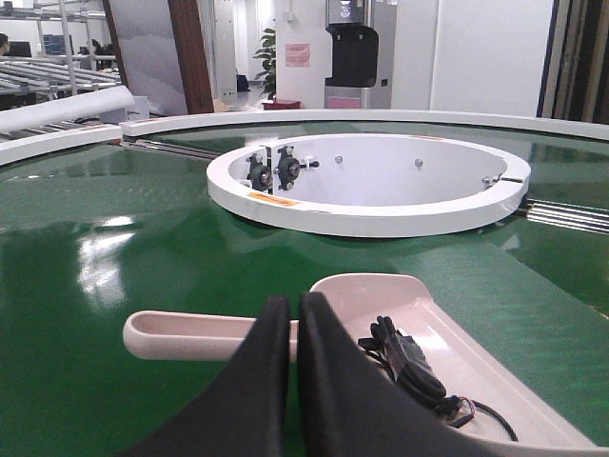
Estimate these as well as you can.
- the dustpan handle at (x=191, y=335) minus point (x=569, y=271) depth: -24.4 cm
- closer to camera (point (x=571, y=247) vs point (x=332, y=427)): point (x=332, y=427)
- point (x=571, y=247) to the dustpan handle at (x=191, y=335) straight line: 53.2 cm
